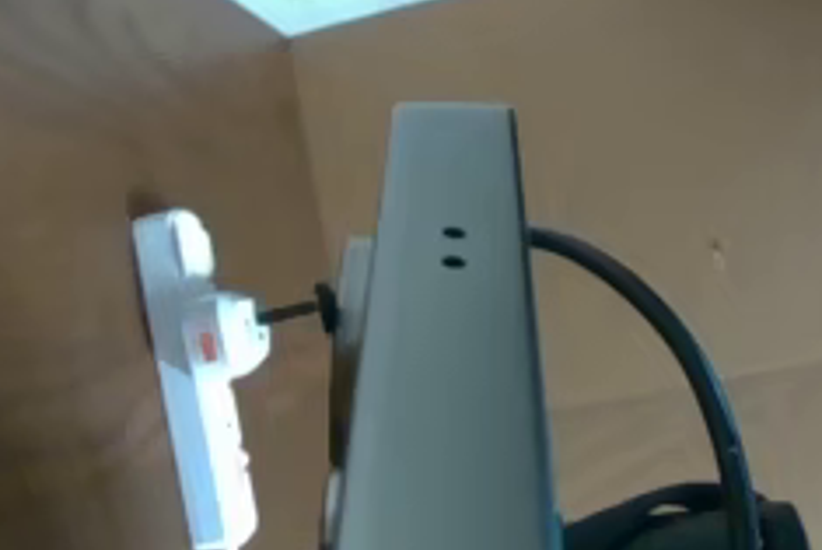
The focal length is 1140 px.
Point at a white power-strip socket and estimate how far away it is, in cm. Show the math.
Location: (208, 334)
Opposite edges: (184, 211), (248, 534)
Size in pixels = √((248 - 184)² + (534 - 211)²) = 329 px
Real size ≈ 20.2 cm
Distance from the camera = focal length × real size / size in pixels = 1140 × 20.2 / 329 = 70.0 cm
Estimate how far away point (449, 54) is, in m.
1.080
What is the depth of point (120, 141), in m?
0.704
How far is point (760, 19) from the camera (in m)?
1.008
